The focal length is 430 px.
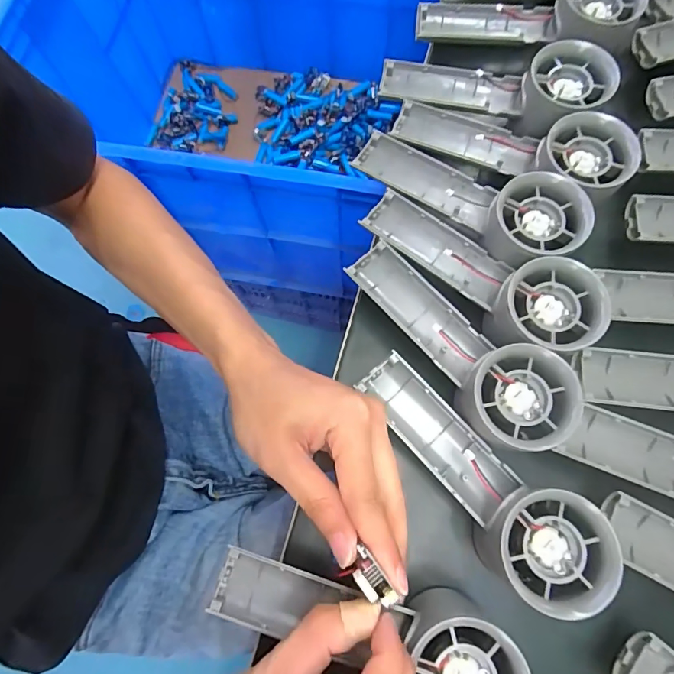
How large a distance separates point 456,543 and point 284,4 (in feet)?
2.754

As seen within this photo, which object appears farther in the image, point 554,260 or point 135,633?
point 135,633

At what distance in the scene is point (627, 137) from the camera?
27.5 centimetres

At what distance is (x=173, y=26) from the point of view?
31.18 inches

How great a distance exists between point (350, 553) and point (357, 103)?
2.631ft

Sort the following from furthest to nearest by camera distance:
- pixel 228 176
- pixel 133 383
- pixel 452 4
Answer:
pixel 228 176 → pixel 133 383 → pixel 452 4

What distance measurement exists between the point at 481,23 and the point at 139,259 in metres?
0.323

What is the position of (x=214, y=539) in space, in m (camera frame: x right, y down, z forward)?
(-0.110, 0.182, 0.386)

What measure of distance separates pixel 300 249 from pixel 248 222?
83mm

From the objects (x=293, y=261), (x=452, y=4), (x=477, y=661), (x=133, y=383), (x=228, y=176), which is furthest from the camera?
(x=293, y=261)

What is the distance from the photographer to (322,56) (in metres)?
0.804

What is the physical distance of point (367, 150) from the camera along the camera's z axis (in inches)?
12.45

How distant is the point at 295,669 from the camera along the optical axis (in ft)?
0.614

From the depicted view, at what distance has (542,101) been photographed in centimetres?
30.0

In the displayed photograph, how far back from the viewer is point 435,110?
317 mm

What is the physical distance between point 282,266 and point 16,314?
17.68 inches

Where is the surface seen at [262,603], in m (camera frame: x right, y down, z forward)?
(-0.041, 0.145, 0.235)

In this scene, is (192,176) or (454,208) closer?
(454,208)

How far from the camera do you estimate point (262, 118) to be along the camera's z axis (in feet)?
2.775

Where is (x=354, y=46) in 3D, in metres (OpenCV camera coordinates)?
(0.031, -0.523, 0.776)

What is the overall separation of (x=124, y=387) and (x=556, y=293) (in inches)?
14.33

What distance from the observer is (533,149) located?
0.301m

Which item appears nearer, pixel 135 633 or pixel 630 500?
pixel 630 500
